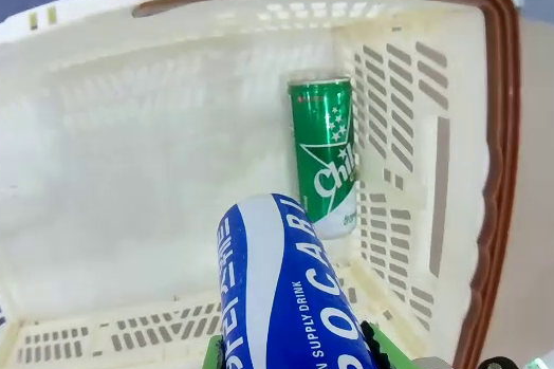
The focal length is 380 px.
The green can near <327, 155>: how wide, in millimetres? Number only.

49

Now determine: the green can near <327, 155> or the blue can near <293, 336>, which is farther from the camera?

green can

